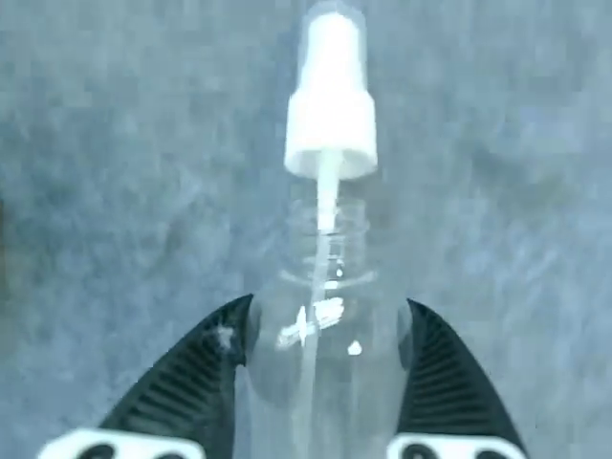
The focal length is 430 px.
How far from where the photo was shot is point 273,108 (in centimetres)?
13.4

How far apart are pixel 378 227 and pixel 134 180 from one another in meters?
0.081

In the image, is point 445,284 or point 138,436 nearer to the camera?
point 138,436

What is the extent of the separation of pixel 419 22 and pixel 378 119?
30mm

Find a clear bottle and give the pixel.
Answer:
(325,343)

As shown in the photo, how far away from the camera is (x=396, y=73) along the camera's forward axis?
129mm

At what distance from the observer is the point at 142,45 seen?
13.7 centimetres

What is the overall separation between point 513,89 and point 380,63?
39 mm

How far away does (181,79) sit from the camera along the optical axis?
137 millimetres

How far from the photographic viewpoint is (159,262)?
0.143 metres

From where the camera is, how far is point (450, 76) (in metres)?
0.127

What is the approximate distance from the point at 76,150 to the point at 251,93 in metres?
0.062

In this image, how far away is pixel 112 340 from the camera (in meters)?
0.146

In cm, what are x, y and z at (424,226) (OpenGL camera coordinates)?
(3.3, 0.1, -13.2)

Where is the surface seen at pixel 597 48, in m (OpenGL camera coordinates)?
(0.079, 0.051, -0.122)

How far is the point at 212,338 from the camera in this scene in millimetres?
103

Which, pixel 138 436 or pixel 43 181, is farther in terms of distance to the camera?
pixel 43 181

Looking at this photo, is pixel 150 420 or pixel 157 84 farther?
pixel 157 84
